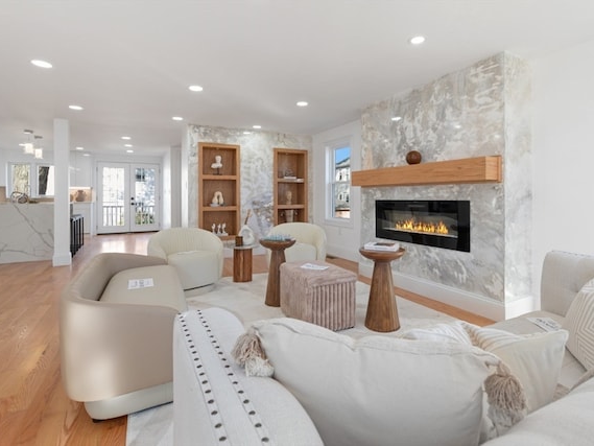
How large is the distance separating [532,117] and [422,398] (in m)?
3.57

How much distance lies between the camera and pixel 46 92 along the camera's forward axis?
4.24 m

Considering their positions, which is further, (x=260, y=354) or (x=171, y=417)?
(x=171, y=417)

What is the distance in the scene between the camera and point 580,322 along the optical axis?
1.27m

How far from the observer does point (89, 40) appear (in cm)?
285

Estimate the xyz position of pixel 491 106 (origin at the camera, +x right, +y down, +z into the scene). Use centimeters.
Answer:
(188, -113, 304)

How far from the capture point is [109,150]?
9.61 metres

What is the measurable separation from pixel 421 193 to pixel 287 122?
9.42ft

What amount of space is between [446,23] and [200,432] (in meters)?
3.00

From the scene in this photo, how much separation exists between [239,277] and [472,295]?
9.12 ft

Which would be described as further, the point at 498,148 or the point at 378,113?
the point at 378,113

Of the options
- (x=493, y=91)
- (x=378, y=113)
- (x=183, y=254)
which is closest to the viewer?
(x=493, y=91)

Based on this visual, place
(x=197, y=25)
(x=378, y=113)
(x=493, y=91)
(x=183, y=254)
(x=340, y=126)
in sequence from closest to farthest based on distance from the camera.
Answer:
1. (x=197, y=25)
2. (x=493, y=91)
3. (x=183, y=254)
4. (x=378, y=113)
5. (x=340, y=126)

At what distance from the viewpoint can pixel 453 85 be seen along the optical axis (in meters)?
3.38

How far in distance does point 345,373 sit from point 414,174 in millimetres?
3385

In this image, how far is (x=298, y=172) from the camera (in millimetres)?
7056

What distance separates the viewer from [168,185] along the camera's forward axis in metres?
9.07

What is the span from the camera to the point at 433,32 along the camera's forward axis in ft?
8.56

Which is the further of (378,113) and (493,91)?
(378,113)

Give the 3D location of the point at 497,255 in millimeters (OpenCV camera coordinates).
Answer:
(1929, 311, 3027)

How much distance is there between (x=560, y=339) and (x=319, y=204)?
602 cm

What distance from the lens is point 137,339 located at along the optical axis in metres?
1.61

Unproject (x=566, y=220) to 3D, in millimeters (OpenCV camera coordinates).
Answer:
(2504, -20, 2898)
